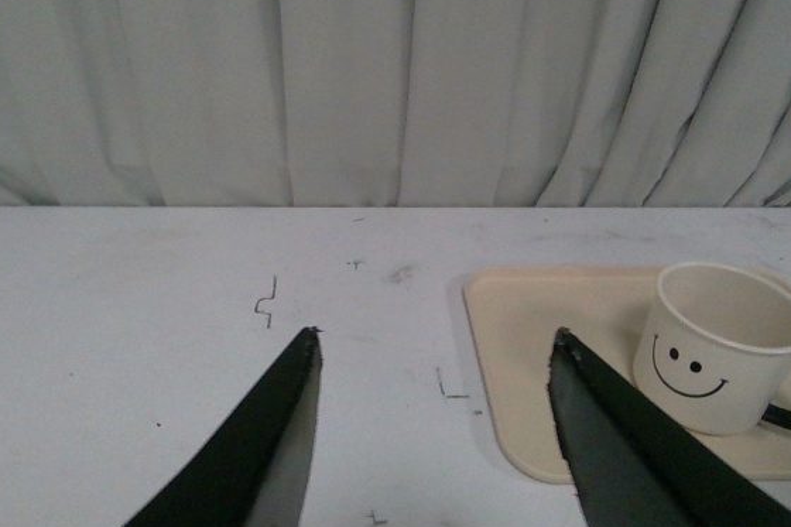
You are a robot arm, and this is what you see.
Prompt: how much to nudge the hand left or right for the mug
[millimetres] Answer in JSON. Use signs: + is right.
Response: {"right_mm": 214}

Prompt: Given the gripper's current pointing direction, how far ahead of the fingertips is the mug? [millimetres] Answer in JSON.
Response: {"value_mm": 169}

